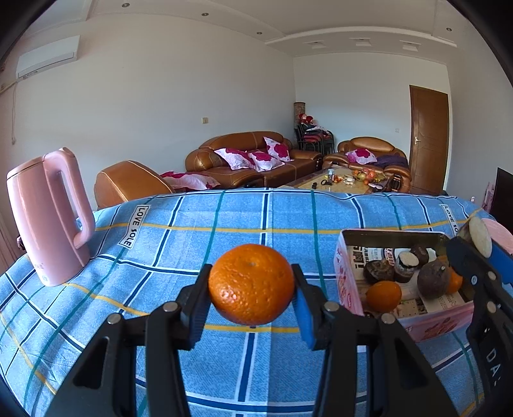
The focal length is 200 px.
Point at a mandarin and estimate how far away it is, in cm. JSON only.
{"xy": [252, 284], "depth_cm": 8.6}
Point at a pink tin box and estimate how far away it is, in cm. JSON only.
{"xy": [360, 243], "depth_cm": 24.8}
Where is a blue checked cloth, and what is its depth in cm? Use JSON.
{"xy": [239, 371], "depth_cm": 12.9}
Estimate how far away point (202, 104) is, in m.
2.328
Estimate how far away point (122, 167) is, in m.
1.011
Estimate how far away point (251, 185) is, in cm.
204.4
